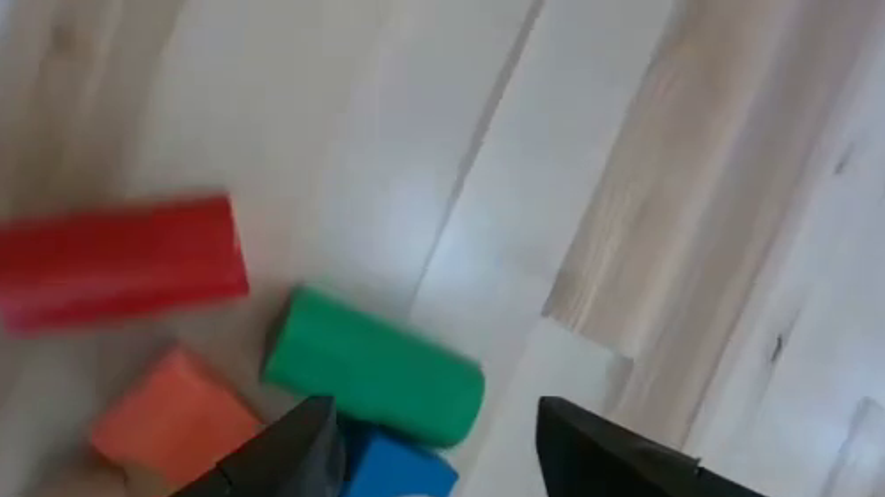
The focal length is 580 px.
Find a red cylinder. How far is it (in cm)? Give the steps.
Pixel: (92, 266)
Edges: (100, 210), (116, 319)
Apparent span = sqrt((116 - 100)^2 + (319 - 210)^2) = 110 px
Actual span ≈ 2.7 cm
Distance from the camera = focal length * actual span / apparent span = 580 * 2.7 / 110 = 14.2 cm
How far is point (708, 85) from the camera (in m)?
0.201
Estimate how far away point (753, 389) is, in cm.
22.3
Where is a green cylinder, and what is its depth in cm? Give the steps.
Pixel: (404, 386)
Edges: (276, 329), (474, 414)
Apparent span = sqrt((474 - 276)^2 + (414 - 329)^2) = 215 px
Actual span ≈ 6.2 cm
Distance from the camera = focal length * actual span / apparent span = 580 * 6.2 / 215 = 16.7 cm
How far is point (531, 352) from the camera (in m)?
0.197
